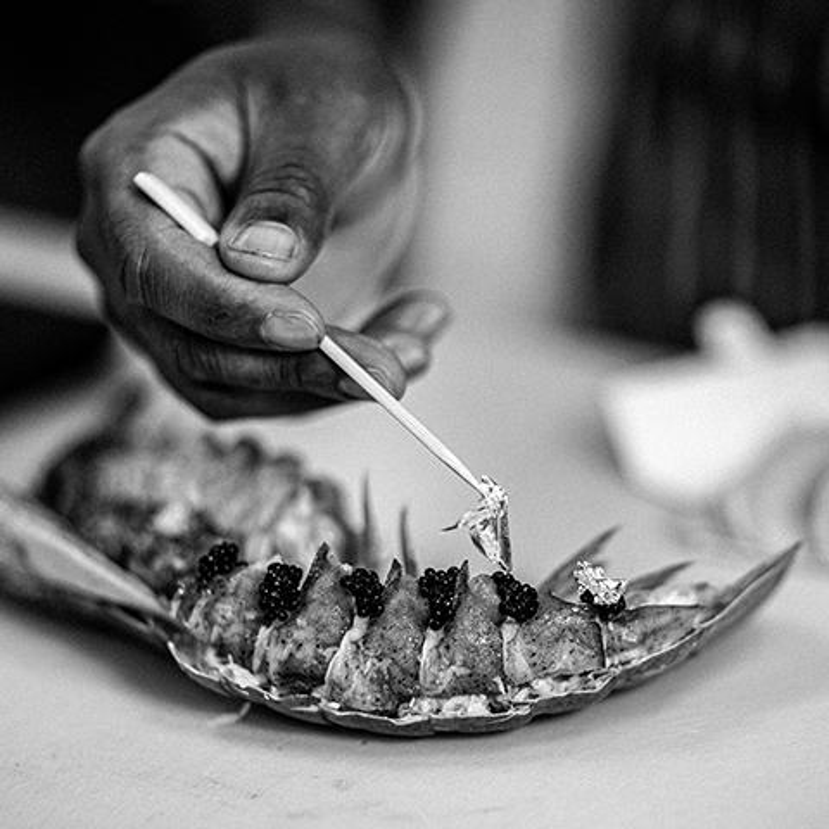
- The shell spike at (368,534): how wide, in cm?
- Somewhere near 0.5 centimetres.
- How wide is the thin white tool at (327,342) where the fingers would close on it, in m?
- My estimate is 0.004 metres.
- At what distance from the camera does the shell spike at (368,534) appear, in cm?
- I'd say 46.0 centimetres.
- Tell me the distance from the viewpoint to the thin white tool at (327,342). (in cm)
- Roughly 42.3 centimetres.
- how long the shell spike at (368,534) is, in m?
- I make the shell spike at (368,534) about 0.023 metres.
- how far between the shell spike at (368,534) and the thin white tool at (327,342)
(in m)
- Straight line: 0.059 metres.
